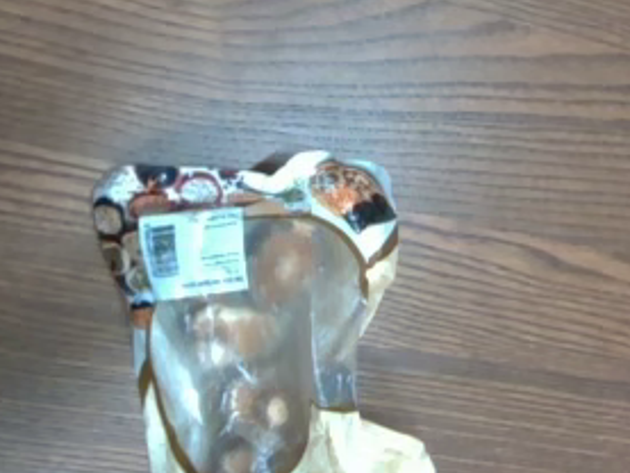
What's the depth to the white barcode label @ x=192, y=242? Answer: 34.0 cm.
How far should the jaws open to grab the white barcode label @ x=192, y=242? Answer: 4.7 cm.
